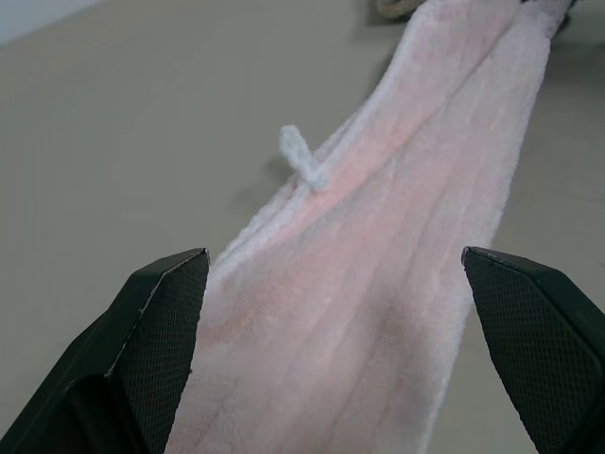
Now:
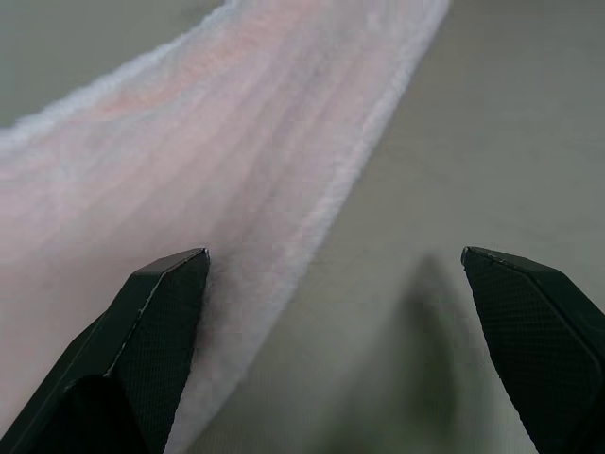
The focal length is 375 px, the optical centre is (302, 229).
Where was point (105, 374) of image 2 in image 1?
on the gripper
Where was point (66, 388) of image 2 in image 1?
on the gripper
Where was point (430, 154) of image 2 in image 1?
hidden
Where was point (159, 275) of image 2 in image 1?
on the gripper
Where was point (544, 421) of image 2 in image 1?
on the gripper
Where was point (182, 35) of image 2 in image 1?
[247, 226]
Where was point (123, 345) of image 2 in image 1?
on the gripper
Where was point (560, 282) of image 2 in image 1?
on the gripper
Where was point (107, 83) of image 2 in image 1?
hidden
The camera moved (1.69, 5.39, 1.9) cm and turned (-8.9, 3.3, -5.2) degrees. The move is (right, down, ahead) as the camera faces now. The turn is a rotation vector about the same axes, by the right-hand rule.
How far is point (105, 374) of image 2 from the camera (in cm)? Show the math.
In image 1: it moves with the camera, so can't triangulate
Estimated depth ~ 5.6 cm
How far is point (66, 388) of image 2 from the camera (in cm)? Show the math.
In image 1: it moves with the camera, so can't triangulate
Estimated depth ~ 5.5 cm
